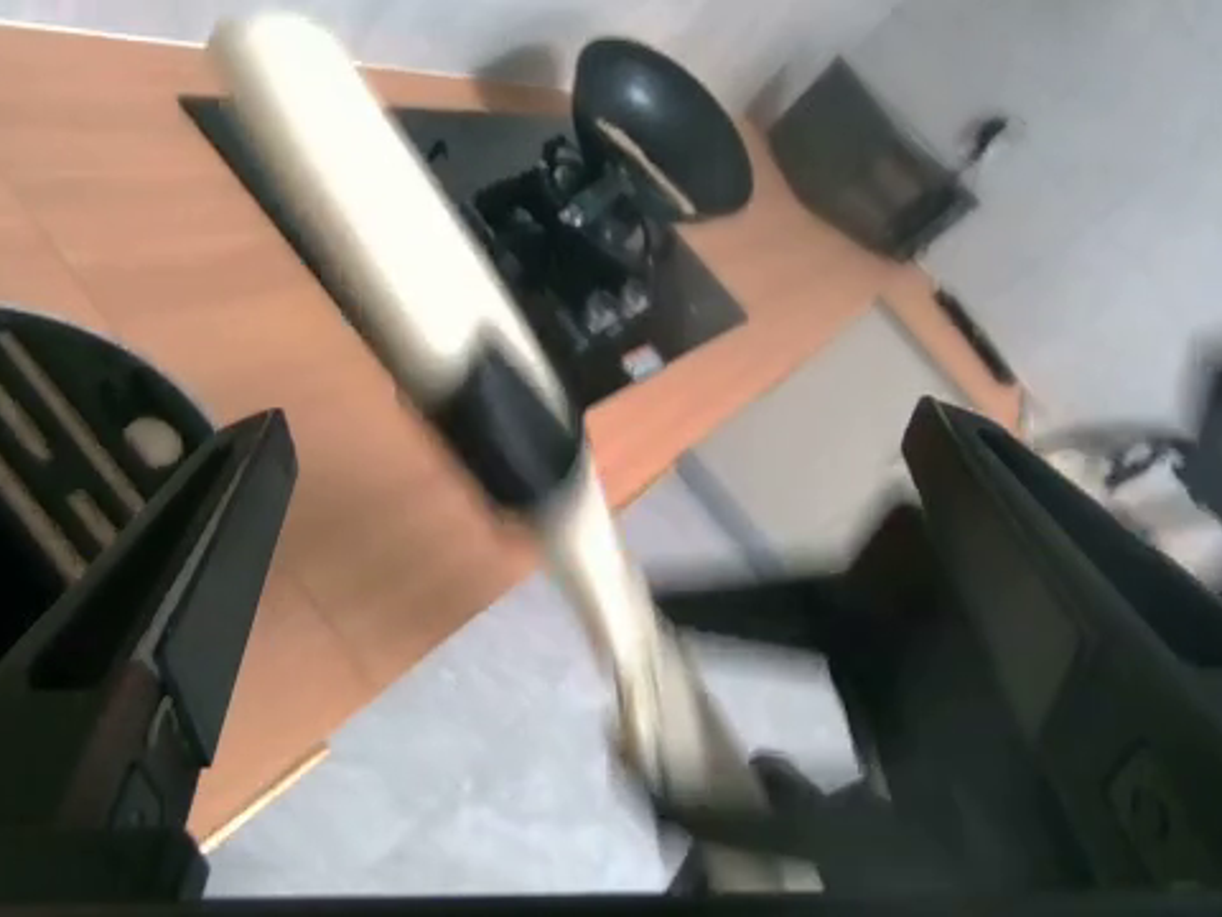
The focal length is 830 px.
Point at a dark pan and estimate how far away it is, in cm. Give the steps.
Location: (660, 128)
Edges: (575, 74), (752, 190)
Size in the image = sqrt((752 - 575)^2 + (190 - 74)^2) = 212 px
Real size ≈ 26.7 cm
Depth = focal length * real size / size in the image = 830 * 26.7 / 212 = 104.5 cm
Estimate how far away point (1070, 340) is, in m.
1.757
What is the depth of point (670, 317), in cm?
99.2
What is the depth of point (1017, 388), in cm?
178.8
